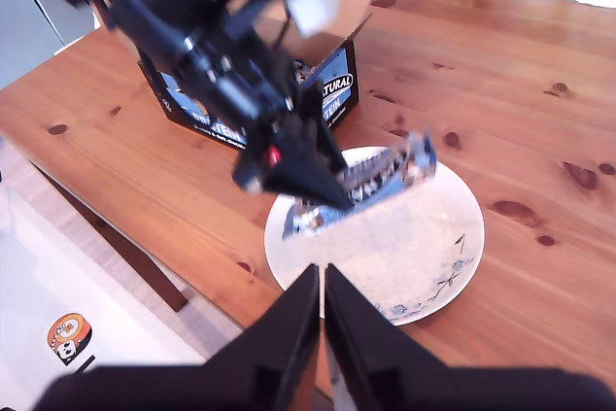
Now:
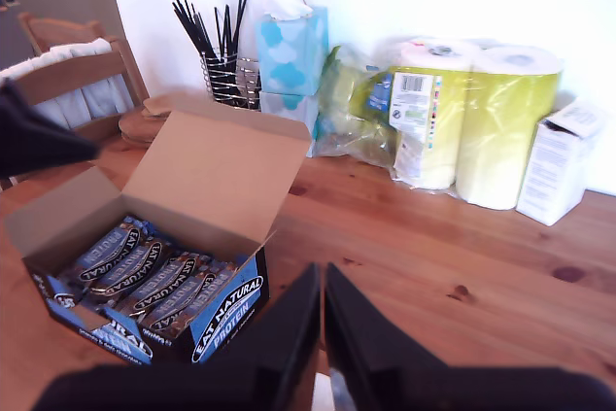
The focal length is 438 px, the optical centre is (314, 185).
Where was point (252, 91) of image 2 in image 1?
out of view
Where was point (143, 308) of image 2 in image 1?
hidden
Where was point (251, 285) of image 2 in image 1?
[341, 81]
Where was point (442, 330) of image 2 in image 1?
[534, 123]
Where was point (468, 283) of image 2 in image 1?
[569, 80]
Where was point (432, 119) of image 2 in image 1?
out of view
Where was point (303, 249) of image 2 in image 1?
[392, 57]
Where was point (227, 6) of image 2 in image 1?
out of view
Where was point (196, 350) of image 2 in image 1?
hidden
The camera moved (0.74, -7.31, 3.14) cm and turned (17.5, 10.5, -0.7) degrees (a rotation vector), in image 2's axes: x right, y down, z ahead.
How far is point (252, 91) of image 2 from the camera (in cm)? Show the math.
Same point in image 1: out of view, so can't triangulate
Depth ≈ 91.3 cm
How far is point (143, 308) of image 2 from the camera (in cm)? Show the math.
Same point in image 1: hidden, so can't triangulate
Depth ≈ 48.5 cm
